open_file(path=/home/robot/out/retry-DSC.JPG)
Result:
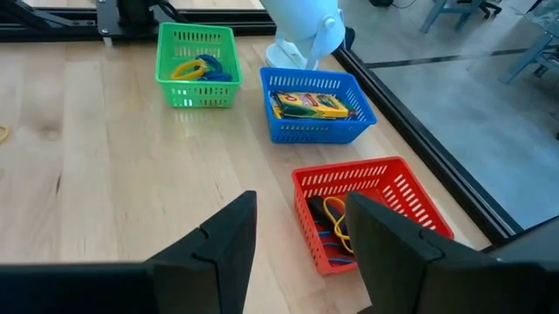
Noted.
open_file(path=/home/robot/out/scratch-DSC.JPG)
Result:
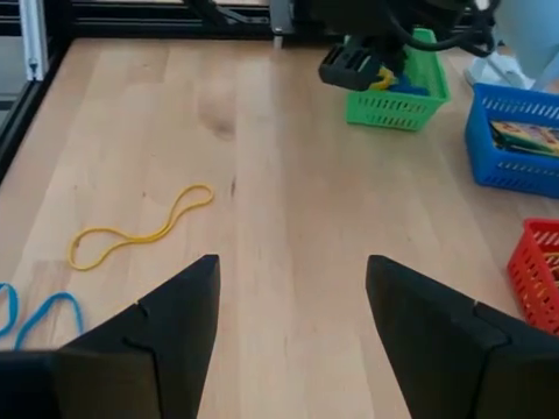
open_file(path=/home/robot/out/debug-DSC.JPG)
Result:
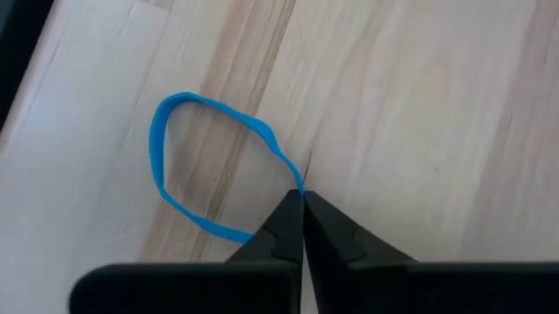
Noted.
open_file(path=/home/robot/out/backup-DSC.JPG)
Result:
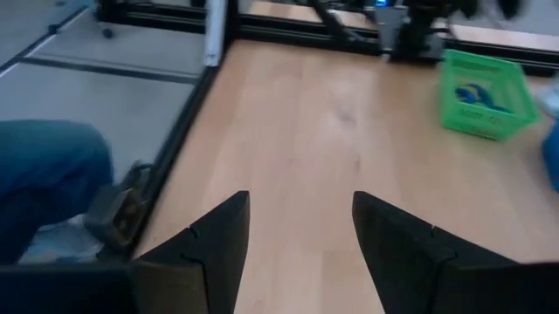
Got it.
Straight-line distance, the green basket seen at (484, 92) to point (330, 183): 34.7 centimeters.
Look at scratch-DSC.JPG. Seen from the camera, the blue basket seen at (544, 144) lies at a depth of 39.3 centimeters.
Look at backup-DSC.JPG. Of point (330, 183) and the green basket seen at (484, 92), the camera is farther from the green basket seen at (484, 92).
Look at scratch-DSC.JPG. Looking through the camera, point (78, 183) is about 37.1 centimeters away.
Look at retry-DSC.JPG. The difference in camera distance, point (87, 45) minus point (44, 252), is 20.0 centimeters.
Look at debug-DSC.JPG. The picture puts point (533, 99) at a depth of 10.6 centimeters.
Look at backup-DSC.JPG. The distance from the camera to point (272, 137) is 40.1 centimeters.
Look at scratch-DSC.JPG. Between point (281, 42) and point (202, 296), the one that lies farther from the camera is point (281, 42).
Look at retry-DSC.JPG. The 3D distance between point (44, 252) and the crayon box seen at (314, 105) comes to 35.4 centimeters.
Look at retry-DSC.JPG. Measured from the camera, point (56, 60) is 42.8 centimeters away.
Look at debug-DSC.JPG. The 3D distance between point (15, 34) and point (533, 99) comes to 19.2 centimeters.
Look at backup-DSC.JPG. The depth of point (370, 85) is 49.5 centimeters.
